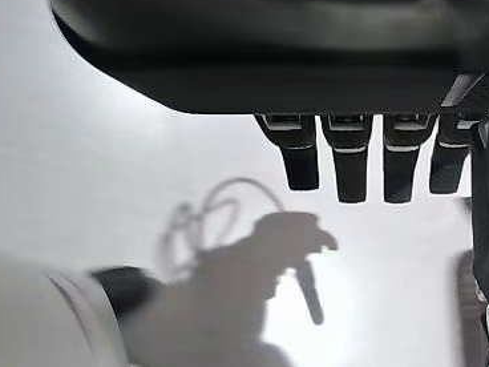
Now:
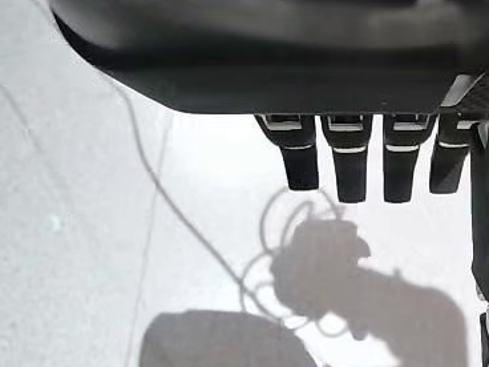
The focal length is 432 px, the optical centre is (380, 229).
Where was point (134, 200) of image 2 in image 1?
[131, 98]
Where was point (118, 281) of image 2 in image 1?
[144, 171]
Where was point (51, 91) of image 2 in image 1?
[9, 13]
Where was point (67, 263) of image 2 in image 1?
[92, 167]
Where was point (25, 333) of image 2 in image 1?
[79, 233]
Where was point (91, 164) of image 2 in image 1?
[77, 74]
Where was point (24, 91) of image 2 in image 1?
out of view
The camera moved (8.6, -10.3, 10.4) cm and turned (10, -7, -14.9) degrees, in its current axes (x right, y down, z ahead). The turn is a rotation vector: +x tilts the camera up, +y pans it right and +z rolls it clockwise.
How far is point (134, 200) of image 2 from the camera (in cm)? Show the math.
In image 1: (131, 98)
Lens distortion: small
Without the rotation = (131, 98) rotated by (-10, 7, 14.9) degrees = (234, 134)
Shift in x = 234 - 134 = 100 px
Pixels from centre = 234 - 380 = -146 px
Depth = (focal length * move right - pixels from centre * move ahead) / shift = (432 * 8.6 - (-146) * 10.4) / 100 = (3715.2 - (-1518.4)) / 100 = 5233.6 / 100 = 52.3 cm
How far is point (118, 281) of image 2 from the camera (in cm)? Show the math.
In image 1: (144, 171)
Lens distortion: small
Without the rotation = (144, 171) rotated by (-10, 7, 14.9) degrees = (223, 199)
Shift in x = 223 - 118 = 105 px
Pixels from centre = 223 - 380 = -157 px
Depth = (focal length * move right - pixels from centre * move ahead) / shift = (432 * 8.6 - (-157) * 10.4) / 105 = (3715.2 - (-1632.8)) / 105 = 5348 / 105 = 50.9 cm
